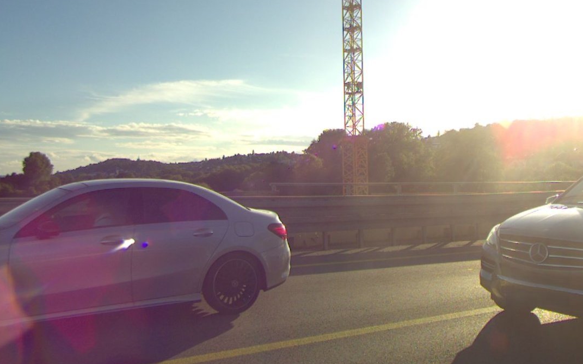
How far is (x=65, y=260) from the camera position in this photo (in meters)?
4.95

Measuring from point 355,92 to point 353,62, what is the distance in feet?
12.1

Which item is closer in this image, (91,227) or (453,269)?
(91,227)

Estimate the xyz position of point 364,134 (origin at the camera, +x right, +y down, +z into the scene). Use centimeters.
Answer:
(865, -548, 6358)

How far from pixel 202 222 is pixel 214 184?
531 millimetres

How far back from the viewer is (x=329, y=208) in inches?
462

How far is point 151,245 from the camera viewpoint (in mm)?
5400

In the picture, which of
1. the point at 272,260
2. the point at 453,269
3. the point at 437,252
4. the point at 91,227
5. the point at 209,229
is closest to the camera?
the point at 91,227

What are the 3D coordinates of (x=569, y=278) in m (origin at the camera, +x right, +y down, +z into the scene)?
(3.00, 1.00, 5.92)

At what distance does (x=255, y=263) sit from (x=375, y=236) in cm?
794

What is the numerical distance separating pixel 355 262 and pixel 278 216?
3.67 meters

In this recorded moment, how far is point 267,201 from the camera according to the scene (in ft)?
20.8

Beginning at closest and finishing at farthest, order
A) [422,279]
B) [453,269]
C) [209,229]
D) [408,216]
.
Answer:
[209,229] < [422,279] < [453,269] < [408,216]

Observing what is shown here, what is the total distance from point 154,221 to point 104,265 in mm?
867

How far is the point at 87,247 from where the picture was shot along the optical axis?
16.6 ft

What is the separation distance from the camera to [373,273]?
8.29 metres

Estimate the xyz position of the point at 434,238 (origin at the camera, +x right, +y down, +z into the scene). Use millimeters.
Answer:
(3581, 1363, 13598)

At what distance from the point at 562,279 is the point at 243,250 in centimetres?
343

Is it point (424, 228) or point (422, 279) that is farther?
point (424, 228)

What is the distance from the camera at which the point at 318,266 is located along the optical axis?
20.8 feet

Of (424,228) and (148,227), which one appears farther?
(424,228)

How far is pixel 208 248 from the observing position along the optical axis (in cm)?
570

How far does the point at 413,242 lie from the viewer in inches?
497
